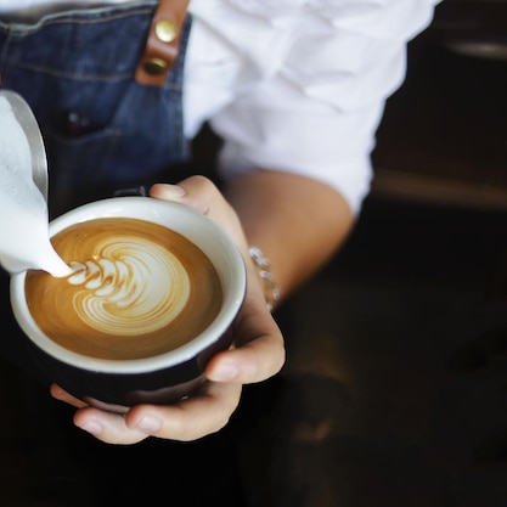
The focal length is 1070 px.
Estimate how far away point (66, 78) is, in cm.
54.2
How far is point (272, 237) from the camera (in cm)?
57.4
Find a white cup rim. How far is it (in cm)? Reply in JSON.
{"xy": [187, 229], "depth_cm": 46.1}
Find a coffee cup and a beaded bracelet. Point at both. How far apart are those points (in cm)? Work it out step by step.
Coffee cup: at (131, 302), depth: about 44.9 cm
Beaded bracelet: at (265, 276), depth: about 53.6 cm
Offset across the image: about 6.8 cm
Depth offset = 53.6 - 44.9 = 8.7 cm
Distance = sqrt(offset across the image^2 + depth offset^2) = sqrt(6.8^2 + 8.7^2) = 11.0 cm
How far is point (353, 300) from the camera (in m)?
0.549
